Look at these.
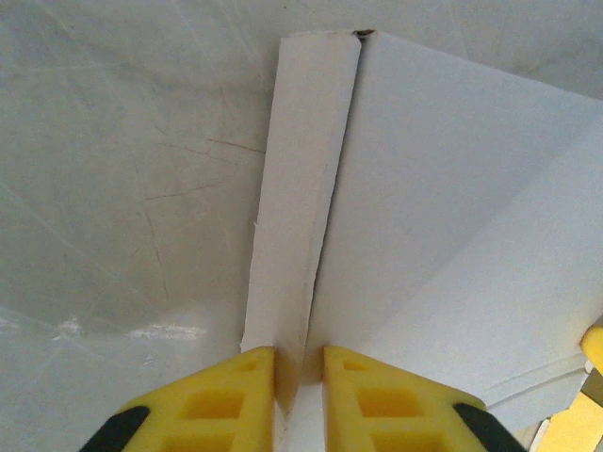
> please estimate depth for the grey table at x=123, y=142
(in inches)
3.1 inches
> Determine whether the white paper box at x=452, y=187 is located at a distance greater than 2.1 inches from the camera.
yes
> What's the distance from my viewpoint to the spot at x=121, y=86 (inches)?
2.9 inches
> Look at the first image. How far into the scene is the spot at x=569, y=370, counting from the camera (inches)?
7.5 inches
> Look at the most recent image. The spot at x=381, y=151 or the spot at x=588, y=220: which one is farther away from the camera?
the spot at x=588, y=220
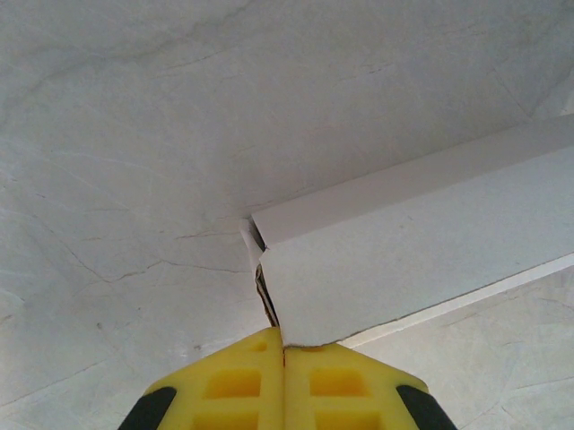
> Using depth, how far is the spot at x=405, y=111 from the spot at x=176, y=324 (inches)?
7.7 inches
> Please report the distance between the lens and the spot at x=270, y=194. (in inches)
8.5 inches
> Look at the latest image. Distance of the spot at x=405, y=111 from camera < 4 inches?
no
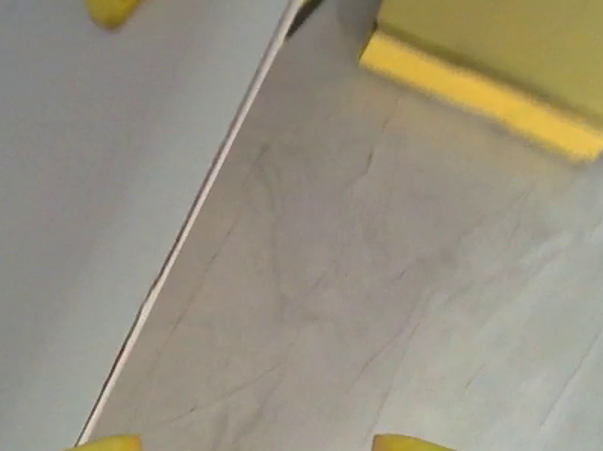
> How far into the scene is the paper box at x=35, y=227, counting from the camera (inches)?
5.9 inches
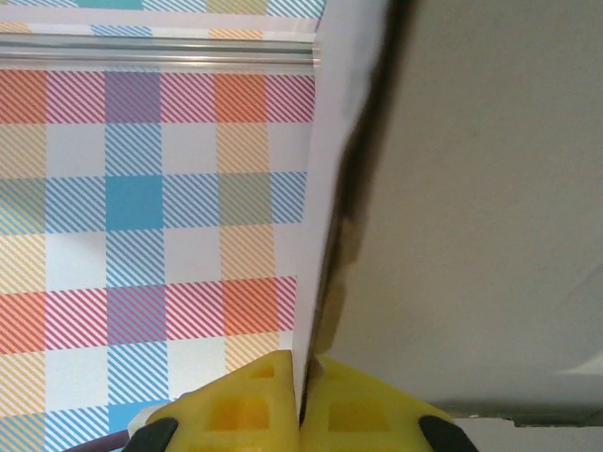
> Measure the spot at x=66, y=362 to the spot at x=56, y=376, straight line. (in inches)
0.9 inches
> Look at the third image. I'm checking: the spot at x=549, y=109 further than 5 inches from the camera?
yes
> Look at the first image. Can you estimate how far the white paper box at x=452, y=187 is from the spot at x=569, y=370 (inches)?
6.7 inches
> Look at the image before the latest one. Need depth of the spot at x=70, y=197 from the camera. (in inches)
5.9 inches
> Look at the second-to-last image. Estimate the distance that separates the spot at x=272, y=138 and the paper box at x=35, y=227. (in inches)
6.6 inches
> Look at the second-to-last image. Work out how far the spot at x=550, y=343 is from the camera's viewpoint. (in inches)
11.8 inches
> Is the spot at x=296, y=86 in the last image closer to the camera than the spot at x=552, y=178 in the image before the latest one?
no
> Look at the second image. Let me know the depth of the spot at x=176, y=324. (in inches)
8.6 inches
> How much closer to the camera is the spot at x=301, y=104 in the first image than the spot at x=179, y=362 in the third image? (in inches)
7.3 inches
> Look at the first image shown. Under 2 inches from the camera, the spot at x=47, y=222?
no
